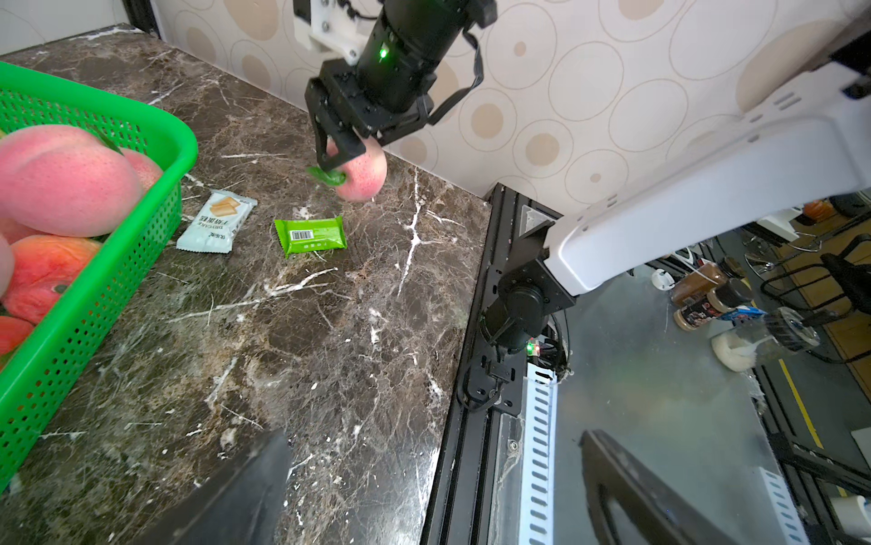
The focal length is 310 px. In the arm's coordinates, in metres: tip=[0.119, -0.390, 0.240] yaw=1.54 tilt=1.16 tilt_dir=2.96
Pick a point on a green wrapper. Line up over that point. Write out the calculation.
Green wrapper: pixel (310, 235)
Going straight down, the gripper lands at: (349, 496)
Error right in the image ≈ -0.091 m
Error up in the image ≈ 0.252 m
Image right, in the arm's axes = (cos(yaw), sin(yaw)) = (cos(1.54), sin(1.54)) = (0.031, 1.000)
Image up, in the arm's axes = (-sin(yaw), cos(yaw)) = (-1.000, 0.031)
Move = error right * image right + error up * image up = -0.091 * (0.031, 1.000) + 0.252 * (-1.000, 0.031) = (-0.255, -0.083) m
New position = tip + move = (0.119, -0.390) + (-0.255, -0.083) = (-0.136, -0.473) m
Distance to move = sqrt((-0.255)^2 + (-0.083)^2) = 0.268 m
Already lined up (within 0.02 m)? 0.268 >= 0.02, so no
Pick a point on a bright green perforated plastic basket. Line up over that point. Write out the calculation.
Bright green perforated plastic basket: pixel (113, 118)
Going straight down, the gripper lands at: (349, 496)
Error right in the image ≈ -0.288 m
Error up in the image ≈ 0.284 m
Image right, in the arm's axes = (cos(yaw), sin(yaw)) = (cos(1.54), sin(1.54)) = (0.031, 1.000)
Image up, in the arm's axes = (-sin(yaw), cos(yaw)) = (-1.000, 0.031)
Move = error right * image right + error up * image up = -0.288 * (0.031, 1.000) + 0.284 * (-1.000, 0.031) = (-0.293, -0.279) m
New position = tip + move = (0.119, -0.390) + (-0.293, -0.279) = (-0.174, -0.669) m
Distance to move = sqrt((-0.293)^2 + (-0.279)^2) = 0.405 m
Already lined up (within 0.02 m)? 0.405 >= 0.02, so no
